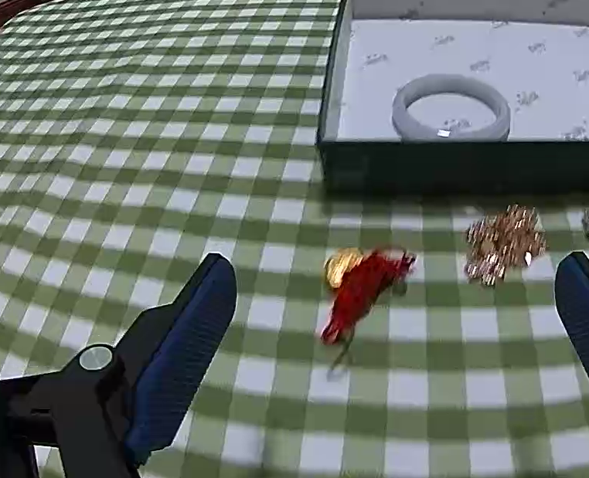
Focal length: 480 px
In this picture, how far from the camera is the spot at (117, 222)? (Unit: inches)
About 9.6 inches
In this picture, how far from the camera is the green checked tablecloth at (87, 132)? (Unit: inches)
About 11.7 inches
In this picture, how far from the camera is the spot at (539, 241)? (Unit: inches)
About 7.7 inches
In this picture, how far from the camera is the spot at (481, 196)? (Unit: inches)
About 8.7 inches
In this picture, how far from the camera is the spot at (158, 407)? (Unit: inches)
About 3.2 inches
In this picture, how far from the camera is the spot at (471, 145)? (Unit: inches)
About 7.8 inches
